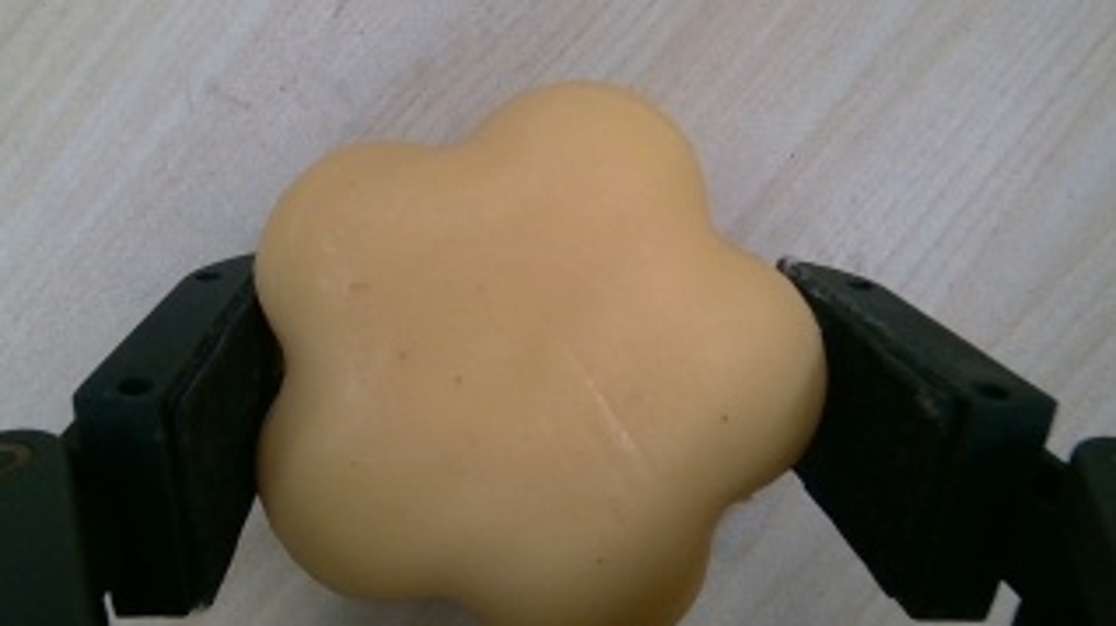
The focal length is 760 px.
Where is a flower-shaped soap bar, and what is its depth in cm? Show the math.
Pixel: (554, 389)
Edges: (290, 377), (825, 368)
Span in the image = √((825 − 290)² + (377 − 368)²) = 535 px
Physical span ≈ 5.7 cm
Distance = focal length × physical span / span in the image = 760 × 5.7 / 535 = 8.1 cm
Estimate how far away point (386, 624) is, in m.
0.12
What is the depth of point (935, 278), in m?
0.12
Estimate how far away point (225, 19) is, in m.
0.12
